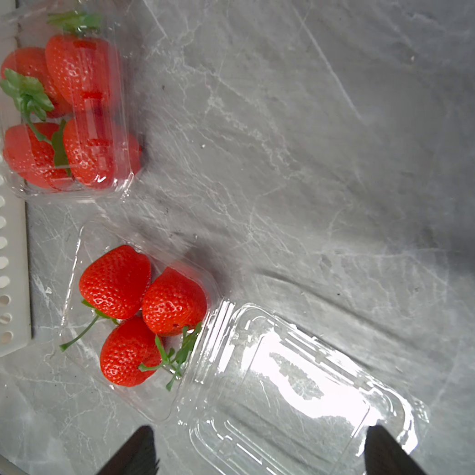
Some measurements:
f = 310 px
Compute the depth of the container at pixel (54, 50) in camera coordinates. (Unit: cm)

approximately 16.4 cm

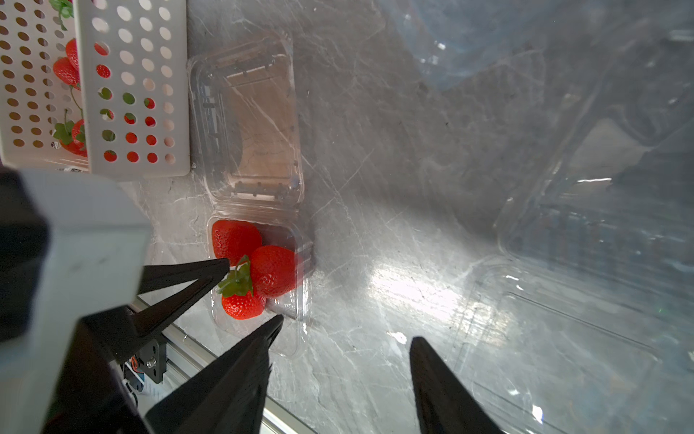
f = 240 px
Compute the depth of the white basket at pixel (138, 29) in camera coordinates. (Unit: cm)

approximately 19.9 cm

